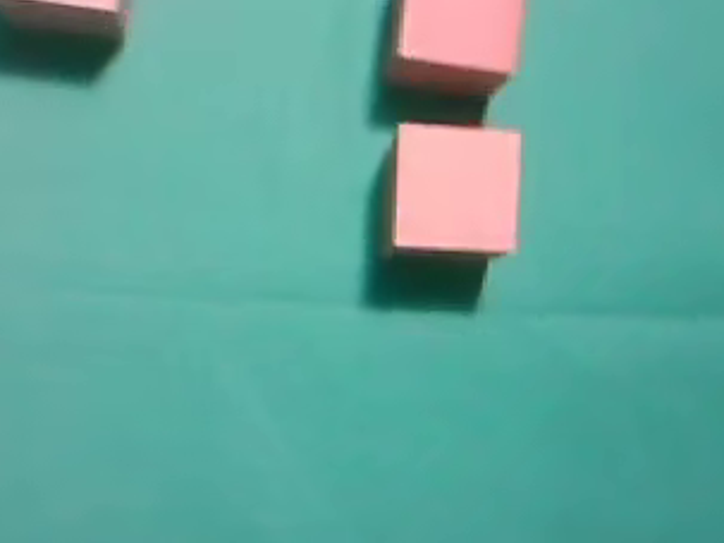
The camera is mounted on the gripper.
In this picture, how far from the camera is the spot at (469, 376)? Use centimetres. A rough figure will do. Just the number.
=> 29
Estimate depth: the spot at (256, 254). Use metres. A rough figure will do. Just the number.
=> 0.29
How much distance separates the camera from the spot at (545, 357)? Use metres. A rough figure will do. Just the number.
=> 0.30
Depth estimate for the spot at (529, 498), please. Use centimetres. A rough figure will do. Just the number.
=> 29
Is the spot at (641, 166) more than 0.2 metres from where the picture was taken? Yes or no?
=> Yes
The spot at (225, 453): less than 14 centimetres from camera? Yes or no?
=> No
